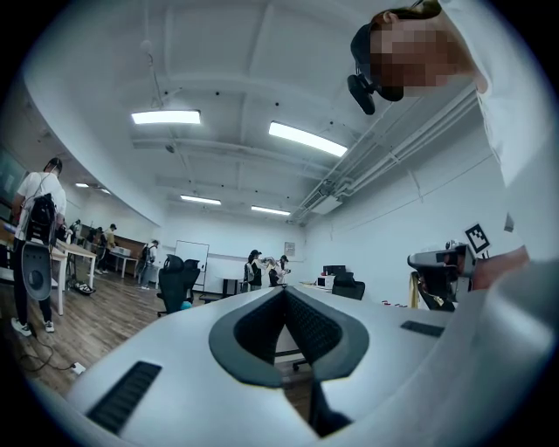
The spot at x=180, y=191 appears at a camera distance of 3.89 m.
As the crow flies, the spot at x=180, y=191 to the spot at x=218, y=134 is 2.77 m.
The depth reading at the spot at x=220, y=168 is 3.33 m.
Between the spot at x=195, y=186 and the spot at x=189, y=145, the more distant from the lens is the spot at x=195, y=186.
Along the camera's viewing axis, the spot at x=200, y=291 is 3.94 m out.
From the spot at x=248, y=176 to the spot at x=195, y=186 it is 1.86 m.
